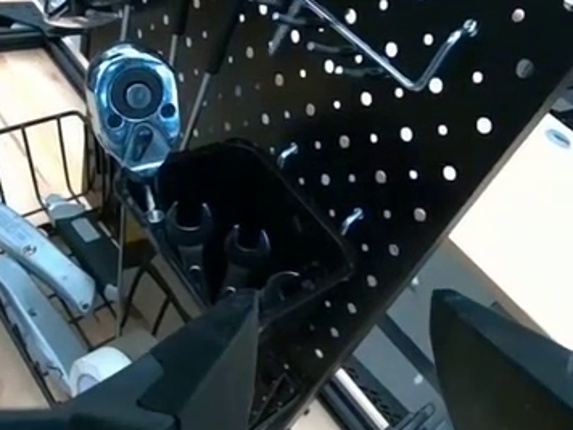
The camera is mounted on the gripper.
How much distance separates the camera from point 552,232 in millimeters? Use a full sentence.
The estimated depth of point 552,232 from the camera is 1049 mm.
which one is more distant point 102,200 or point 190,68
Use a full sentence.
For point 102,200 versus point 190,68, the deeper object is point 102,200.
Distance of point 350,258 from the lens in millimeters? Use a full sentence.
Measured from the camera, point 350,258 is 236 mm away.
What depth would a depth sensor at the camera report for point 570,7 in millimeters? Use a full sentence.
Along the camera's viewing axis, point 570,7 is 148 mm out.
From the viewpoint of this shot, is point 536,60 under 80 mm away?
no
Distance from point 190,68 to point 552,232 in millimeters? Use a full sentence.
distance from point 552,232 to point 190,68 is roughly 962 mm
